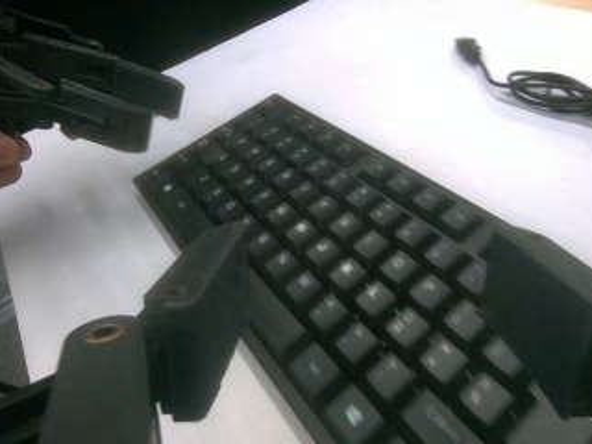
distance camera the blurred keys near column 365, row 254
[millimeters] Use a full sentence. The camera is separated from the blurred keys near column 365, row 254 by 190 millimeters.
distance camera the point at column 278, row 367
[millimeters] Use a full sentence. The camera is separated from the point at column 278, row 367 by 169 millimeters.
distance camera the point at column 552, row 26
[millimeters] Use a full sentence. The camera is separated from the point at column 552, row 26 by 335 millimeters.
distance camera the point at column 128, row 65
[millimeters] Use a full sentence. The camera is separated from the point at column 128, row 65 by 253 millimeters.
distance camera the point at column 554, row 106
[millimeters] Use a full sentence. The camera is separated from the point at column 554, row 106 by 254 millimeters.
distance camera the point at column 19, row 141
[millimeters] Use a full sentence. The camera is separated from the point at column 19, row 141 by 236 millimeters.
